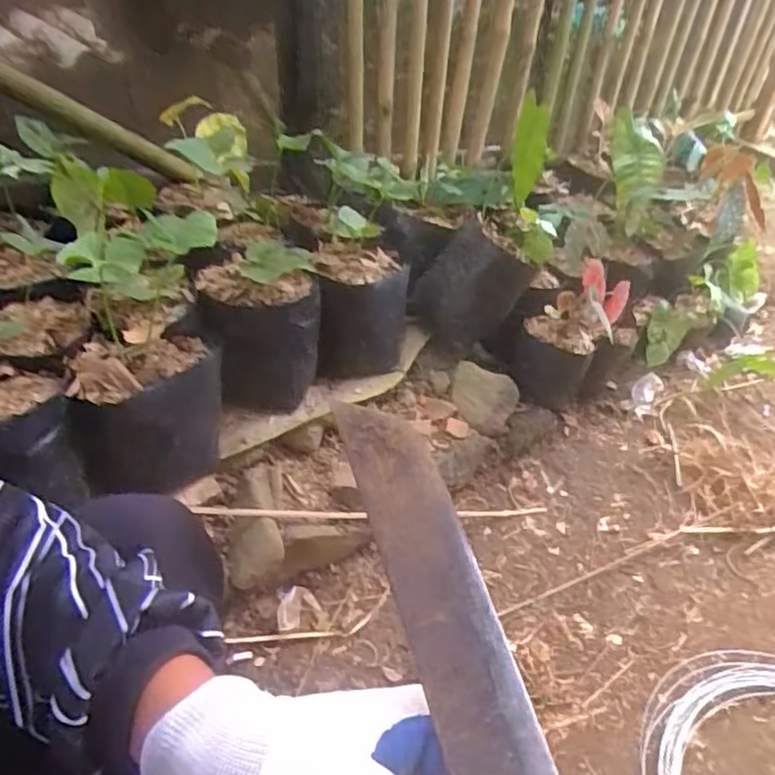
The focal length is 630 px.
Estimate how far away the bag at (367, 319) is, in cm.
97.6
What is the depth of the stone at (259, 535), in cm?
84.3
